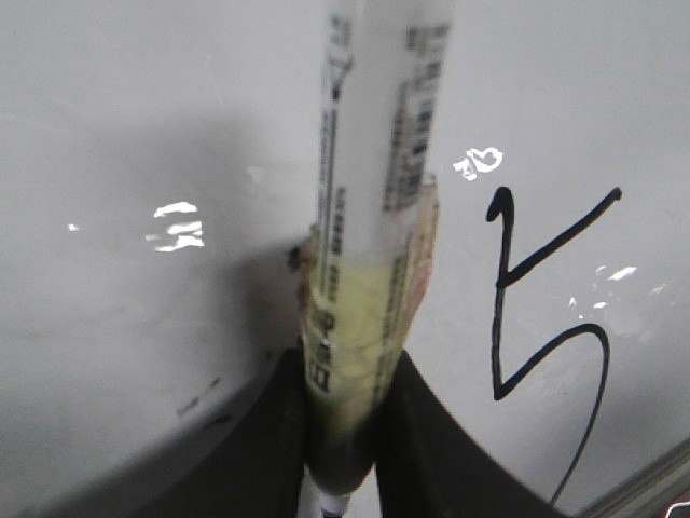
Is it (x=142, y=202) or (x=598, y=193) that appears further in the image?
(x=598, y=193)

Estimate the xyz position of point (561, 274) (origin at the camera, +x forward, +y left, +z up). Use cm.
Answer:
(14.7, -5.9, -1.0)

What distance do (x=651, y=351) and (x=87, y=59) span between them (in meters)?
0.18

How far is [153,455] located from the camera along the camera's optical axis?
0.10 meters

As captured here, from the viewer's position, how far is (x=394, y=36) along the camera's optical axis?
0.06 meters

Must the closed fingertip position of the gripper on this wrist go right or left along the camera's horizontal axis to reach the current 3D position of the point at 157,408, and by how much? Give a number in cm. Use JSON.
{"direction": "left", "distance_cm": 3.4}

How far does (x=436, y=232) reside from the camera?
121 millimetres

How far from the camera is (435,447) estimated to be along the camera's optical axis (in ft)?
0.25

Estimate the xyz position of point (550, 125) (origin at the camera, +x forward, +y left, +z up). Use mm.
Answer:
(133, -51, 28)

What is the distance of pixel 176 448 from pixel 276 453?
0.04 metres

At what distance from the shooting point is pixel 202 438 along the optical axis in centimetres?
10.4

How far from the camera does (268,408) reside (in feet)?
0.28

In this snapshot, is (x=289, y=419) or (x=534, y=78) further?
(x=534, y=78)

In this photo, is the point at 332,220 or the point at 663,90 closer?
the point at 332,220

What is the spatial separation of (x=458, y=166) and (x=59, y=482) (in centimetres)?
9.9

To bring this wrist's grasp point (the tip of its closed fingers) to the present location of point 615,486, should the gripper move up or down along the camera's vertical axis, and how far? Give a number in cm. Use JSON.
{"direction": "down", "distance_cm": 5.5}

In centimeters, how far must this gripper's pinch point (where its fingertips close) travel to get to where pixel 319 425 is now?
2.3

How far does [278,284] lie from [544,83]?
0.08 meters

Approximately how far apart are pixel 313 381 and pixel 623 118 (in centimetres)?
11.5

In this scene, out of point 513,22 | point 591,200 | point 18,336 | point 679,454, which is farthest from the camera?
point 679,454

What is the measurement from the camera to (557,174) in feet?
0.45

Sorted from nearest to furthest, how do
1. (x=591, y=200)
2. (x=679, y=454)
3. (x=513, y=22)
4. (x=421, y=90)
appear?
(x=421, y=90)
(x=513, y=22)
(x=591, y=200)
(x=679, y=454)

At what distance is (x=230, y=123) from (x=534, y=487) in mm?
139

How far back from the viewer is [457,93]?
118mm

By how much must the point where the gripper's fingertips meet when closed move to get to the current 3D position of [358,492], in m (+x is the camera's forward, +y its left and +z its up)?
(0.009, -0.003, -0.027)

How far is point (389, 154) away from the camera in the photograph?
66mm

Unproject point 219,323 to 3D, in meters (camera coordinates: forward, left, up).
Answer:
(0.101, 0.024, -0.016)
